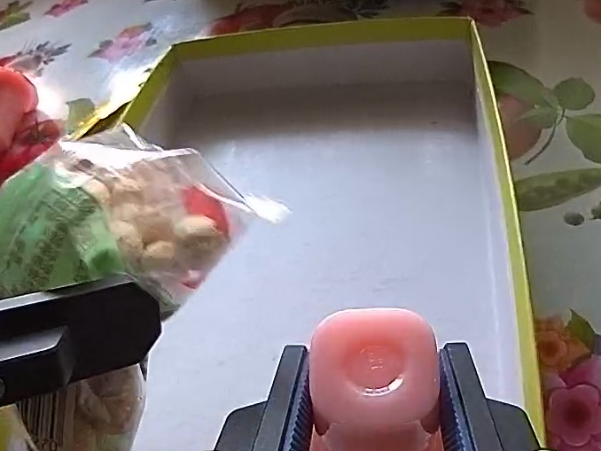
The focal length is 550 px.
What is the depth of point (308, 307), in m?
0.18
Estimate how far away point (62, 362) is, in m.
0.08
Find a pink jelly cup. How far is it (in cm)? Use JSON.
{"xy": [376, 450], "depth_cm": 9.8}
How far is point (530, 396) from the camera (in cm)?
12.1
